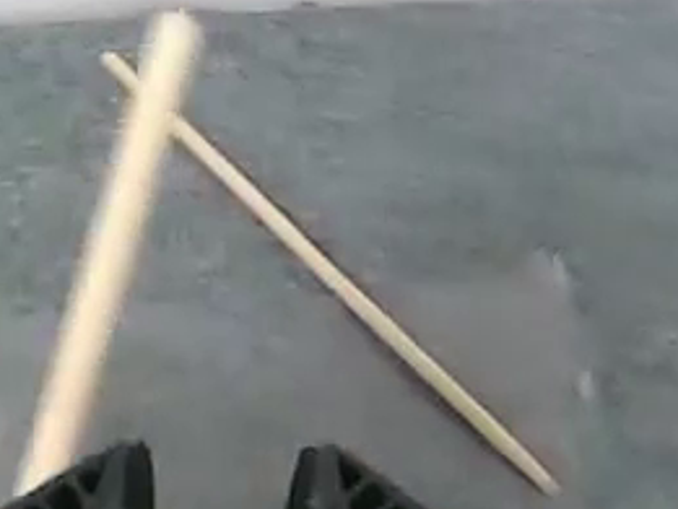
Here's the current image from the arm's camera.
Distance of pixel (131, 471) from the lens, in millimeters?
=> 126 millimeters
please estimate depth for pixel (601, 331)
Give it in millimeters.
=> 367 millimeters
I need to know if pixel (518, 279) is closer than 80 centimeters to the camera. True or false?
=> true
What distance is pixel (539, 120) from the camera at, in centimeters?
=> 39.8 centimeters
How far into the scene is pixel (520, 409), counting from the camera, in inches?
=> 13.9 inches
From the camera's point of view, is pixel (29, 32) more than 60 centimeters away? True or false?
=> false
